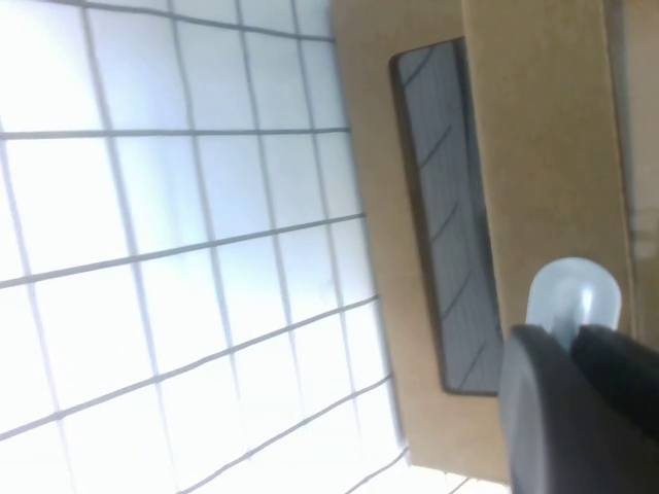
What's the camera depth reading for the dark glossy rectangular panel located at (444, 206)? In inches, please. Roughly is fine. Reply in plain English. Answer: Depth: 13 inches.
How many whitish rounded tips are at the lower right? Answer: There is one whitish rounded tip.
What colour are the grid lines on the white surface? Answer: The grid lines are grey.
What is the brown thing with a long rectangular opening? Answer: It looks like a piece of cardboard, perhaps part of a box.
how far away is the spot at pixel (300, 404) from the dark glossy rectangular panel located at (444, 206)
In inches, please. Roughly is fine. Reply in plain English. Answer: I'd say 5 inches.
